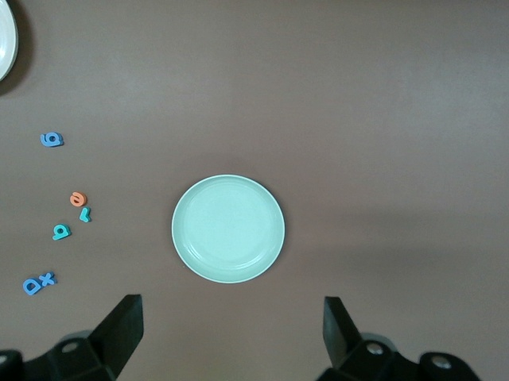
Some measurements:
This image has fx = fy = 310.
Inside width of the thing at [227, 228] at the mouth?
18.7 centimeters
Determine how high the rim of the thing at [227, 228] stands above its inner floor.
1.8 centimeters
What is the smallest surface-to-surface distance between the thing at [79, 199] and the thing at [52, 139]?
8.6 centimeters
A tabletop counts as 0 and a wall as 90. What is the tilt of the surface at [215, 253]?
5°
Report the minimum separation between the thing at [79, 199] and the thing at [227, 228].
16.6 centimeters
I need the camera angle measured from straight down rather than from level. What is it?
10°
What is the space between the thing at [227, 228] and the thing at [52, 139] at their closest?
23.0 centimeters
